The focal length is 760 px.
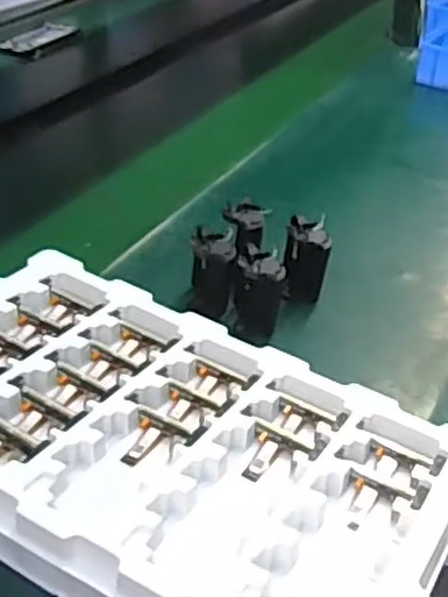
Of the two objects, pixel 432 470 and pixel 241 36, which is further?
pixel 241 36

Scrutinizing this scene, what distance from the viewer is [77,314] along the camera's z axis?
63.5cm

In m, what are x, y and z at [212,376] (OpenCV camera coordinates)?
(-0.009, 0.063, 0.606)

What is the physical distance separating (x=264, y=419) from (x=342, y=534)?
11.2 centimetres

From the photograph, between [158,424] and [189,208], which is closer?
[158,424]

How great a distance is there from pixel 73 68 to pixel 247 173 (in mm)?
816

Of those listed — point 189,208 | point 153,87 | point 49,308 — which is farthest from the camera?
point 153,87

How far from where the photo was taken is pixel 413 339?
726 mm

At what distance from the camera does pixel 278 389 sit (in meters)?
0.59

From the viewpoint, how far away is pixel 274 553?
45.4 cm

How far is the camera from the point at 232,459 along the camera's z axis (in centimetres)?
53.9

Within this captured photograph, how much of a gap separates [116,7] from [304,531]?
140.3 centimetres

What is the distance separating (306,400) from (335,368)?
4.07 inches

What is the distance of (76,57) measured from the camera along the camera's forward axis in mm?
1593

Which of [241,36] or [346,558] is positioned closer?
[346,558]

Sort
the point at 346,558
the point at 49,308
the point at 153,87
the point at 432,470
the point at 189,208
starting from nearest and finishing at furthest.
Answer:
1. the point at 346,558
2. the point at 432,470
3. the point at 49,308
4. the point at 189,208
5. the point at 153,87

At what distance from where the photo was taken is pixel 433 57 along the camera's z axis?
1.20 metres

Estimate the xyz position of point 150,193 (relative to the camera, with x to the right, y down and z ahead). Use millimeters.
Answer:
(-83, -120, 889)

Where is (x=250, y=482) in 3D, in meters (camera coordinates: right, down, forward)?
(0.019, 0.128, 0.523)

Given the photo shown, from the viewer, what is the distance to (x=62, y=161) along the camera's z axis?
1.61m

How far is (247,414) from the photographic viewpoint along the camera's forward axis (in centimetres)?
56.0

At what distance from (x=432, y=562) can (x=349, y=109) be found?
2.643 feet

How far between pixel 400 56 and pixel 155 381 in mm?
953
